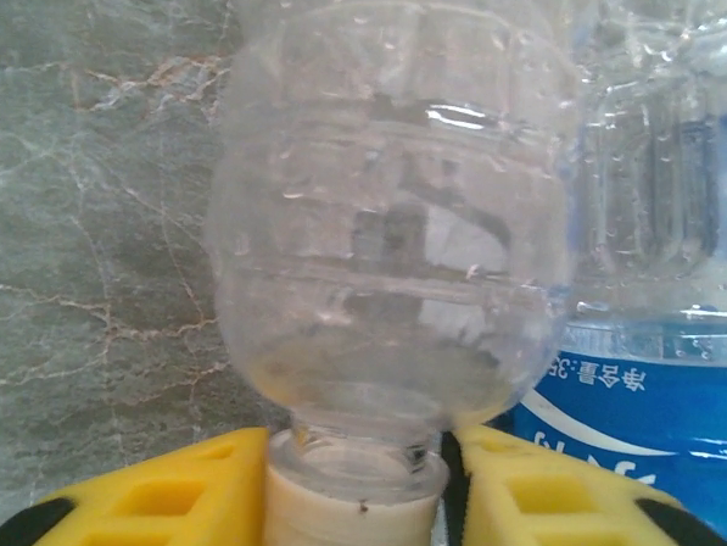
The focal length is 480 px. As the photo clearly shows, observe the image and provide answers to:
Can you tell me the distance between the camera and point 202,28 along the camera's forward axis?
0.342 ft

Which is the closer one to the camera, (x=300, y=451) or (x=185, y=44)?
(x=300, y=451)

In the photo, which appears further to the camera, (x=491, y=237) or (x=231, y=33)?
(x=231, y=33)

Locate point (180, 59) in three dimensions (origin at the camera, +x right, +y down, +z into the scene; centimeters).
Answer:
(-4.0, -4.7, 10.2)

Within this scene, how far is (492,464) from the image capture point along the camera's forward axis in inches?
2.86

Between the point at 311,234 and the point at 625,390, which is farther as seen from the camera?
the point at 625,390

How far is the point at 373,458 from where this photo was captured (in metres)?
0.07

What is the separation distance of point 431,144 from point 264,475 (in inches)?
2.38

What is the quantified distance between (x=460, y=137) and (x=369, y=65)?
0.70 inches

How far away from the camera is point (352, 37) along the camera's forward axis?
74mm

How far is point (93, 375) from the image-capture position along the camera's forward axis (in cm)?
9.6

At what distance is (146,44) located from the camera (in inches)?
3.92

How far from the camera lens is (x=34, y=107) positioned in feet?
0.30

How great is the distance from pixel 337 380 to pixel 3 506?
7.5 cm

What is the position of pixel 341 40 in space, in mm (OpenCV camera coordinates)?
(-3, -36, 74)

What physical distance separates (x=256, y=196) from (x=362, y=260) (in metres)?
0.02

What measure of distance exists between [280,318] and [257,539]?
0.04 meters

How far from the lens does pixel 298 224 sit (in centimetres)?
6.9

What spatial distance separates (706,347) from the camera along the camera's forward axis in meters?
0.09

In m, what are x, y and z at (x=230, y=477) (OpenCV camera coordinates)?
(-0.020, 0.030, 0.070)

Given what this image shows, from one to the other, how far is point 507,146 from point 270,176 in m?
0.04
